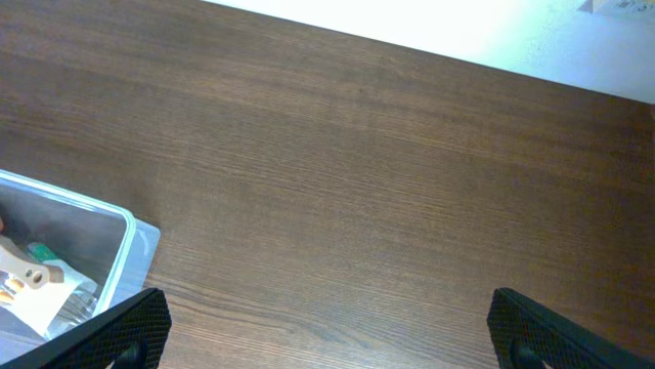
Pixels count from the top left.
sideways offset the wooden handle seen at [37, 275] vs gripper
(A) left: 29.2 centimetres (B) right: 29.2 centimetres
(A)

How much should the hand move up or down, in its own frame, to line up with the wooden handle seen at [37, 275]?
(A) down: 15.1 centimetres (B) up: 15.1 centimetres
(A)

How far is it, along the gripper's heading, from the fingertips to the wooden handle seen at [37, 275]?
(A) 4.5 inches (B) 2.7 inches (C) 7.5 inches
(C)

